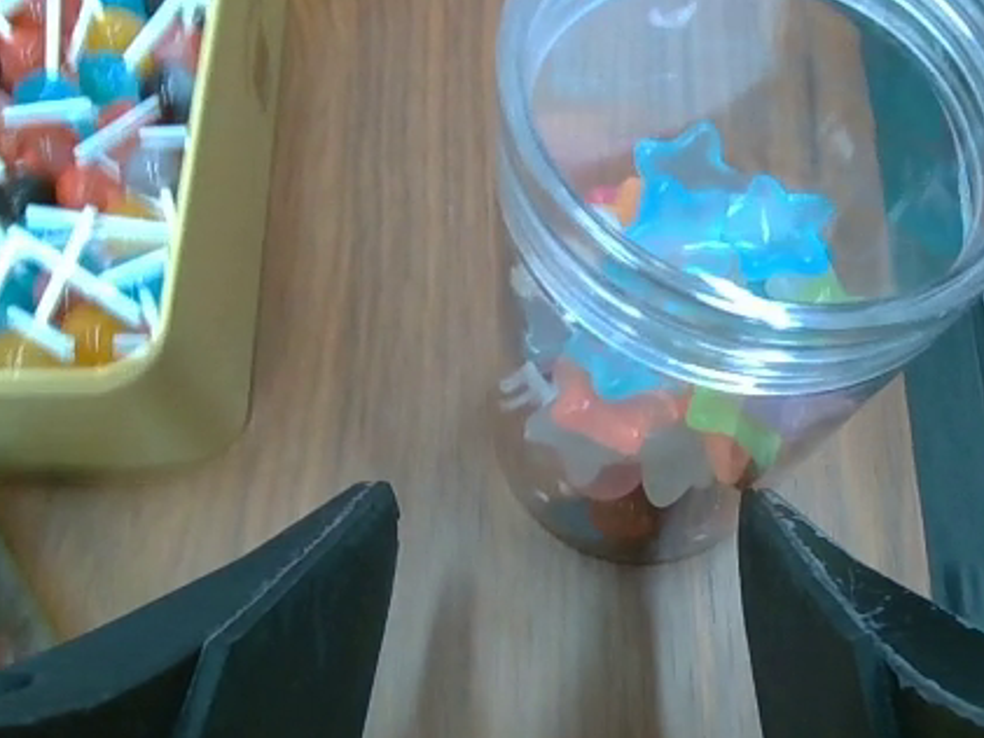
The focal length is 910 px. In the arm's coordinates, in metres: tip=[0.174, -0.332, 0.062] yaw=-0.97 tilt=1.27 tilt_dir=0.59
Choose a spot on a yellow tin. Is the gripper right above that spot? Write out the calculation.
Yellow tin: at (206, 388)
Spot straight below the gripper: (564, 573)
Gap right in the image ≈ -0.070 m
Gap up in the image ≈ 0.029 m
Image right, in the arm's axes = (cos(yaw), sin(yaw)) = (cos(-0.97), sin(-0.97)) = (0.565, -0.825)
Image up, in the arm's axes = (-sin(yaw), cos(yaw)) = (0.825, 0.565)
Move = gap right × image right + gap up × image up = -0.070 × (0.565, -0.825) + 0.029 × (0.825, 0.565) = (-0.016, 0.074) m
Target = tip + move = (0.174, -0.332) + (-0.016, 0.074) = (0.158, -0.258) m
Length of the move = √((-0.016)² + 0.074²) = 0.076 m
Lined up (within 0.02 m)? 0.076 ≥ 0.02, so no
